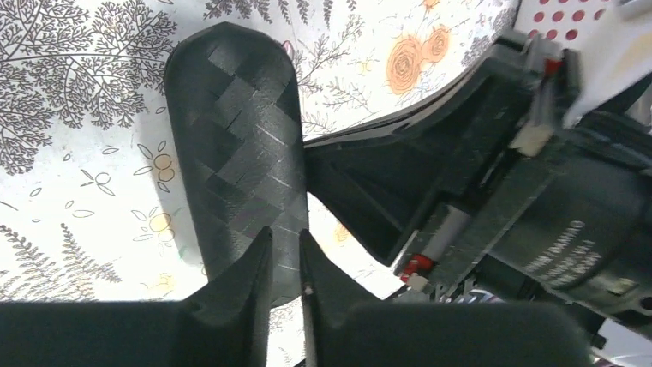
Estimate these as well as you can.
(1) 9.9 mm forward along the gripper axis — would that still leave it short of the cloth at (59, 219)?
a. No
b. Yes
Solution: b
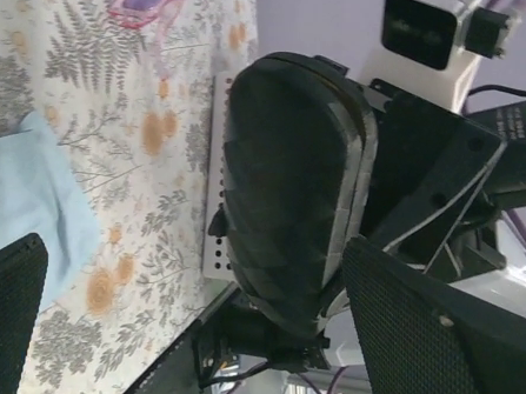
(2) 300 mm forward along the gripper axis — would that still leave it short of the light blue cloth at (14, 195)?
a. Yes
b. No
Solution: b
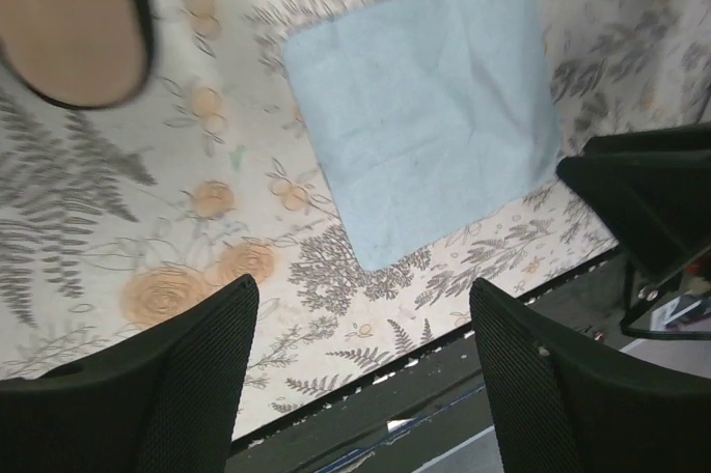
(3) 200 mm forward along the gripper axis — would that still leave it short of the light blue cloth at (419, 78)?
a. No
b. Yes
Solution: a
